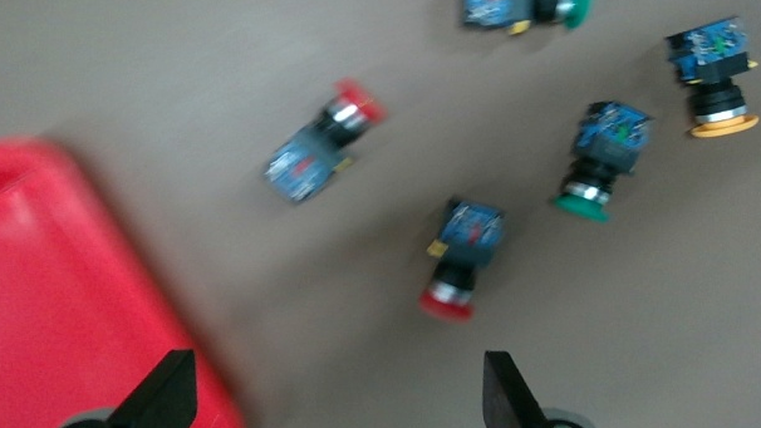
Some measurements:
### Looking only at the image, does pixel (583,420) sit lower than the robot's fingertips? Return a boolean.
True

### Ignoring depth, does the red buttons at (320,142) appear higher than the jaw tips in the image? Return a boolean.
True

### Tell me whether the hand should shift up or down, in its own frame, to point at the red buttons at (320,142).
Up

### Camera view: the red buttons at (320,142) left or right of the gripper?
left

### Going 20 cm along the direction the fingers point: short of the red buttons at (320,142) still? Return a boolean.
False

